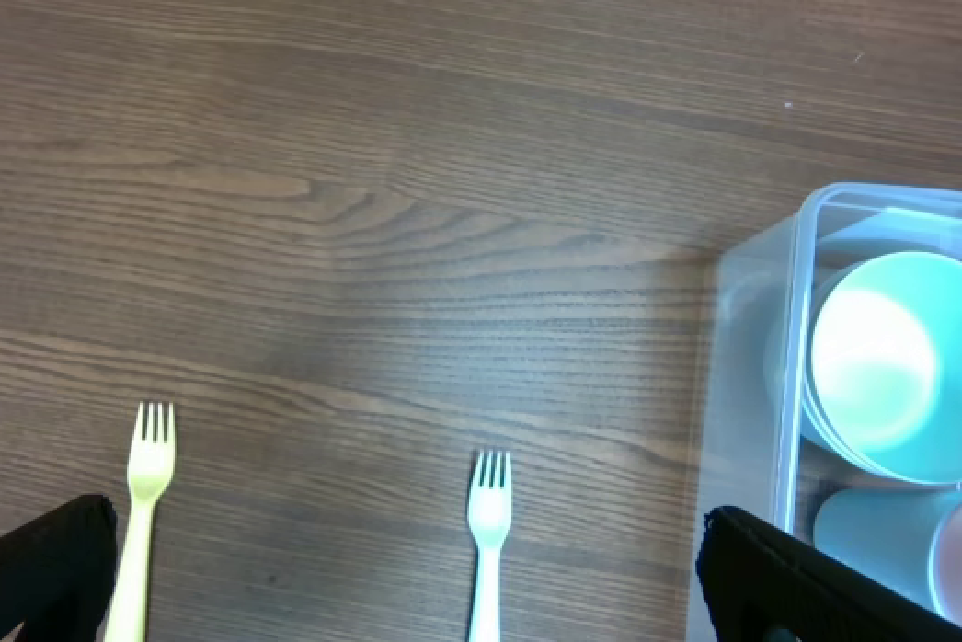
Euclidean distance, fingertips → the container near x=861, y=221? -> about 32.5 centimetres
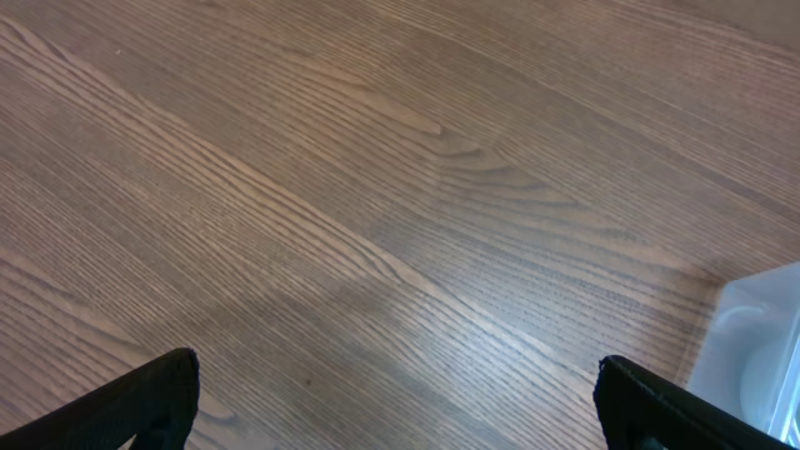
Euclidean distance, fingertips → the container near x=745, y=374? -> about 33.9 centimetres
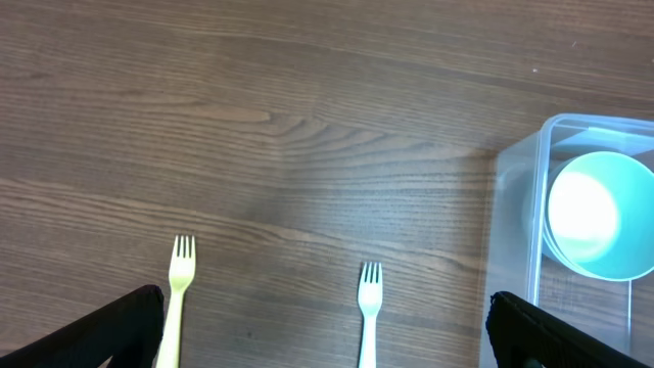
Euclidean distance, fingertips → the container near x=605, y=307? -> about 41.5 centimetres
